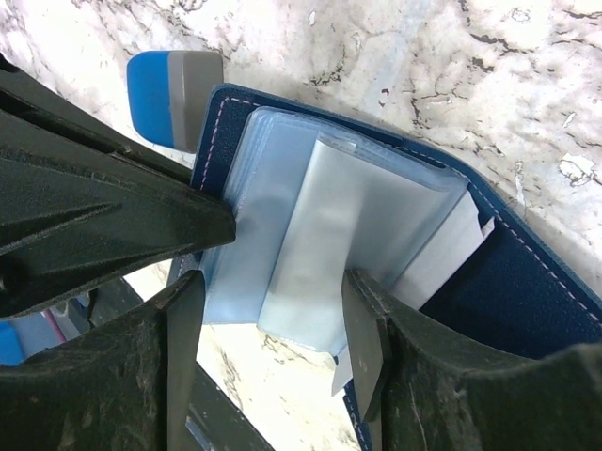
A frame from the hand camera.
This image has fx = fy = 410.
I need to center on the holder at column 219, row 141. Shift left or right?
I'm going with left.
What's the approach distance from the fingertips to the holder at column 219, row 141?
Close to 0.6 inches.
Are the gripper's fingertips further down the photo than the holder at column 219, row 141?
Yes.
